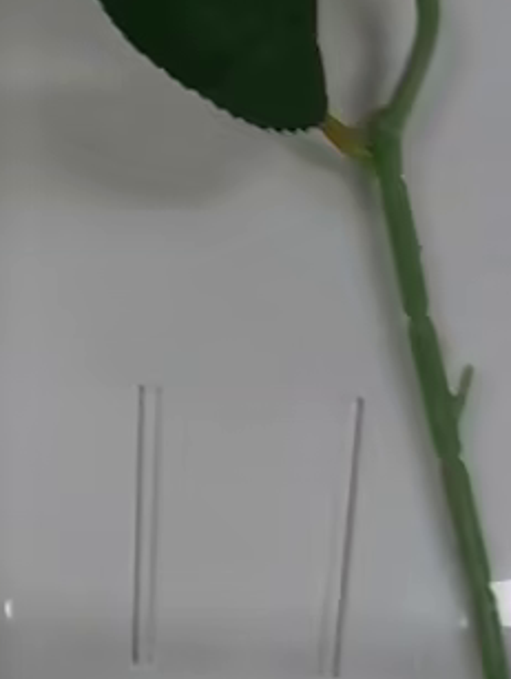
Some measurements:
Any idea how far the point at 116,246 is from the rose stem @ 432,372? 3.2 inches
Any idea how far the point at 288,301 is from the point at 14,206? 2.7 inches
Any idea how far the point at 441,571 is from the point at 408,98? 4.5 inches
